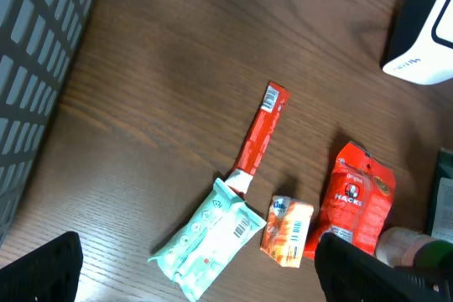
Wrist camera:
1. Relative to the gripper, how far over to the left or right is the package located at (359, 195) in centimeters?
right by 20.0
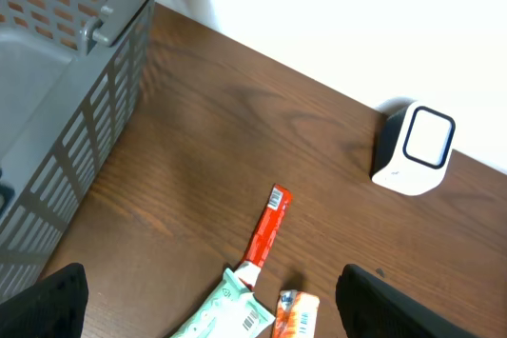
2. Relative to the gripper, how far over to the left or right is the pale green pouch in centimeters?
right by 2.7
